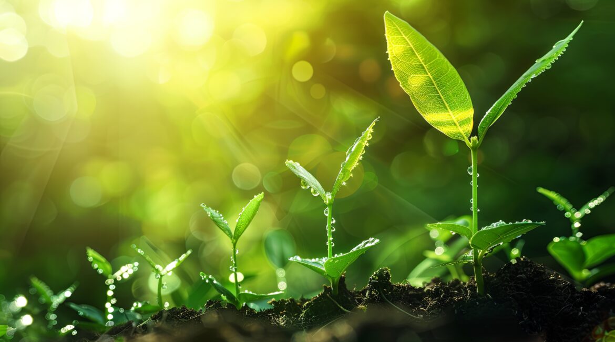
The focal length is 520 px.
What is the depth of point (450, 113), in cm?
14.8
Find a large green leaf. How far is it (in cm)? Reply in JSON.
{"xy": [429, 79], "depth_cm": 14.3}
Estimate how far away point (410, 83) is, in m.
0.144
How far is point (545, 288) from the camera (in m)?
0.158
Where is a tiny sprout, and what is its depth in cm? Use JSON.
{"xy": [458, 115], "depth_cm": 14.8}
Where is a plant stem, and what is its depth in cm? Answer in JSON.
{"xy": [476, 220], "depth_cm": 14.8}
